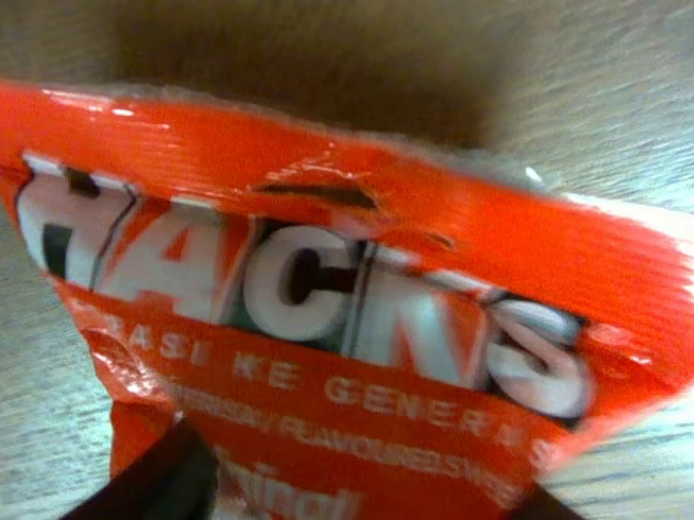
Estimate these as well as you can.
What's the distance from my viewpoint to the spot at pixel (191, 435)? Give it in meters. approx. 0.077 m
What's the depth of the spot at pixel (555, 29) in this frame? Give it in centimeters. approx. 8.2 cm
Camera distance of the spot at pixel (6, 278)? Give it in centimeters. approx. 10.4 cm
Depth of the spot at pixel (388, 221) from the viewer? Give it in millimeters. approx. 82 mm
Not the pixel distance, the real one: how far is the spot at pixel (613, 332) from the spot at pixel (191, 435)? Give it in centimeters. approx. 7.7 cm
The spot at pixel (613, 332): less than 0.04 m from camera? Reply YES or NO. NO
